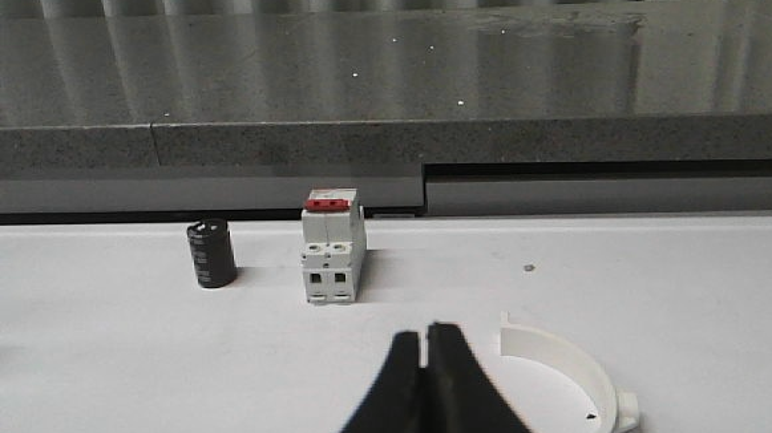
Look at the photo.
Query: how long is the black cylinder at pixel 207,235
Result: Approximately 53 millimetres.
